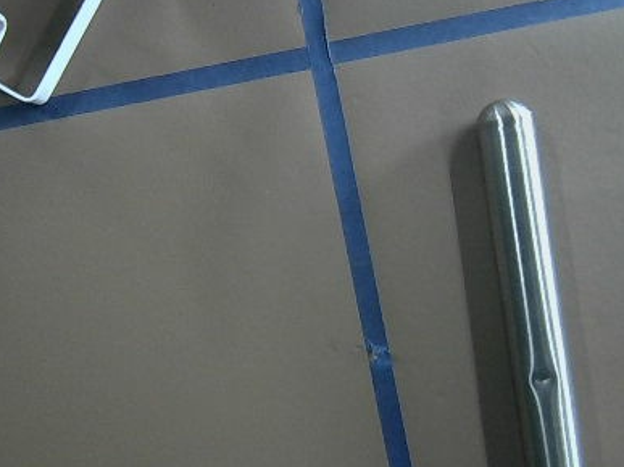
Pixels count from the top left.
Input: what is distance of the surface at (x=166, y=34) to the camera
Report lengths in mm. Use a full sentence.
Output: The surface at (x=166, y=34) has a depth from the camera of 325 millimetres.
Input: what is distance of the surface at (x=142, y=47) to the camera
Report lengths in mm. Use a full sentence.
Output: The surface at (x=142, y=47) has a depth from the camera of 325 millimetres.
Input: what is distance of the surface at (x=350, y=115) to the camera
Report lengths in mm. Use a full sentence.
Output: The surface at (x=350, y=115) has a depth from the camera of 328 millimetres.
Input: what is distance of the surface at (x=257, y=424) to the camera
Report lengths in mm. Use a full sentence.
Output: The surface at (x=257, y=424) has a depth from the camera of 335 millimetres.
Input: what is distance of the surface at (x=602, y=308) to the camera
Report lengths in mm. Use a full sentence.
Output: The surface at (x=602, y=308) has a depth from the camera of 336 millimetres.
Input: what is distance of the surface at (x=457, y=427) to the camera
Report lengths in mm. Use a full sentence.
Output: The surface at (x=457, y=427) has a depth from the camera of 337 millimetres.
